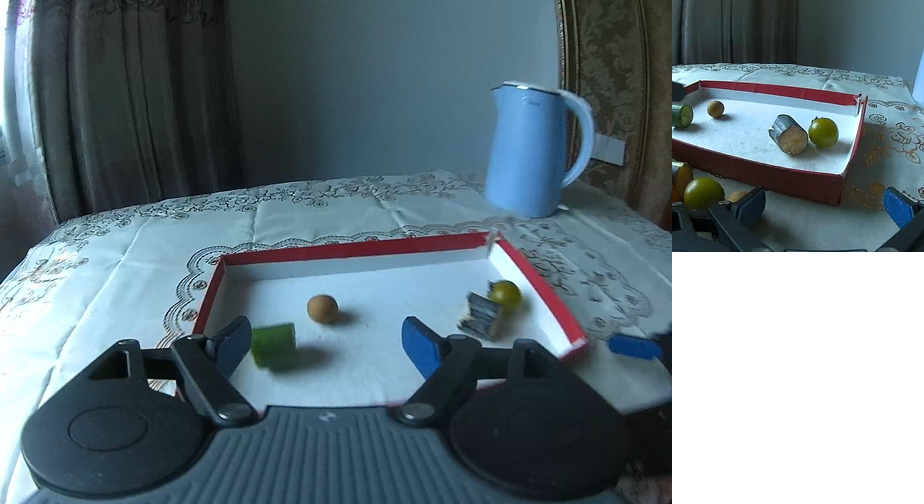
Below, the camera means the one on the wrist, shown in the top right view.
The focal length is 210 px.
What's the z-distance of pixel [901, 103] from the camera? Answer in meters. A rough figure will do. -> 0.40 meters.
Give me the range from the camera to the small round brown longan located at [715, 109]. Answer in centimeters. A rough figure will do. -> 31 centimeters.
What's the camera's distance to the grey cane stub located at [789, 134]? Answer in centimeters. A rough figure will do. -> 23 centimeters.
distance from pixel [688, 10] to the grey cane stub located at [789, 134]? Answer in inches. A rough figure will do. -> 34 inches.
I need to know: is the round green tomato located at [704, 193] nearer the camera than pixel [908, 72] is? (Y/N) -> Y.
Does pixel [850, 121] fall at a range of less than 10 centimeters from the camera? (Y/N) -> N.
